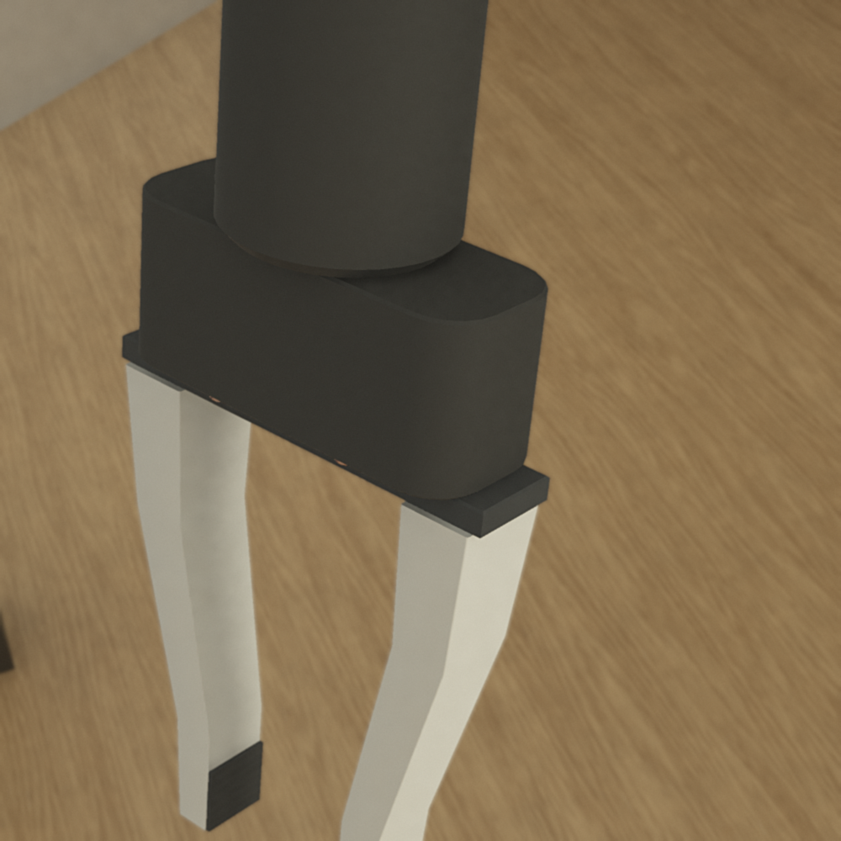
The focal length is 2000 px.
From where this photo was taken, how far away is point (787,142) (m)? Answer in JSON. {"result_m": 2.78}
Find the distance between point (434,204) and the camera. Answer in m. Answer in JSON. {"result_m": 0.36}
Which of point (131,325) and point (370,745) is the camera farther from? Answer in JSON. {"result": "point (131,325)"}
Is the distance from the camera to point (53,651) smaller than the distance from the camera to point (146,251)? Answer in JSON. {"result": false}
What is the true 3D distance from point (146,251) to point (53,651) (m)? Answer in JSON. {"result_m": 1.73}
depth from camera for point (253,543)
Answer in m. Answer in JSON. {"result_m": 2.18}
